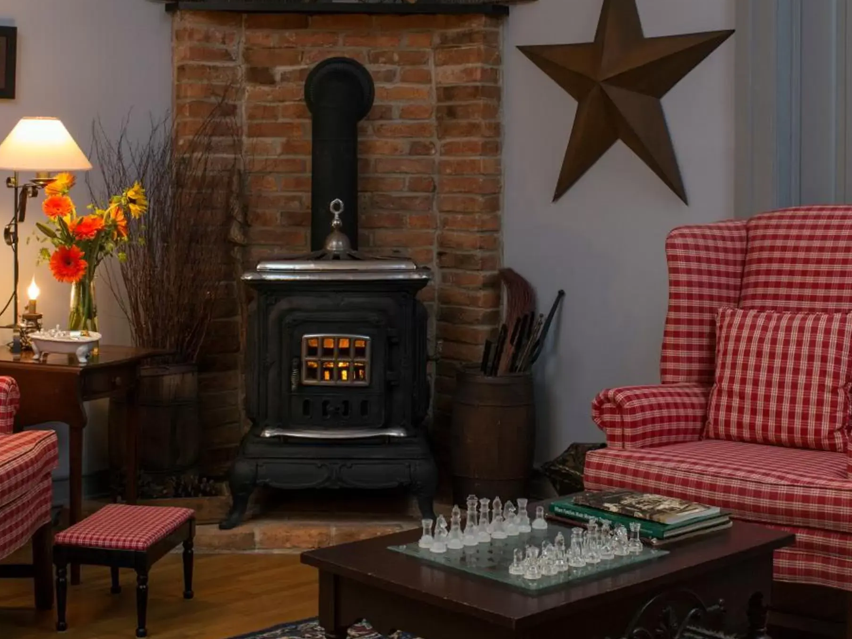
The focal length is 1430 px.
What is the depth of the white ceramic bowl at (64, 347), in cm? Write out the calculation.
Edge pixels: (31, 343), (98, 348)
Real size ≈ 21.7 cm
Apparent size = √((98 - 31)² + (348 - 343)²) = 67 px
Depth = focal length · real size / apparent size = 1430 · 21.7 / 67 = 463.1 cm
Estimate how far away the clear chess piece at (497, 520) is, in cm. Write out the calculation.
Edge pixels: (495, 497), (500, 539)
Real size ≈ 8.5 cm
Apparent size = √((500 - 495)² + (539 - 497)²) = 42 px
Depth = focal length · real size / apparent size = 1430 · 8.5 / 42 = 289.4 cm
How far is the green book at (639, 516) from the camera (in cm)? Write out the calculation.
Edge pixels: (547, 506), (730, 522)
Real size ≈ 38.5 cm
Apparent size = √((730 - 547)² + (522 - 506)²) = 184 px
Depth = focal length · real size / apparent size = 1430 · 38.5 / 184 = 299.2 cm
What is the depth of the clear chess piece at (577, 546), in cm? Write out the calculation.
Edge pixels: (573, 527), (579, 568)
Real size ≈ 7.7 cm
Apparent size = √((579 - 573)² + (568 - 527)²) = 41 px
Depth = focal length · real size / apparent size = 1430 · 7.7 / 41 = 268.6 cm
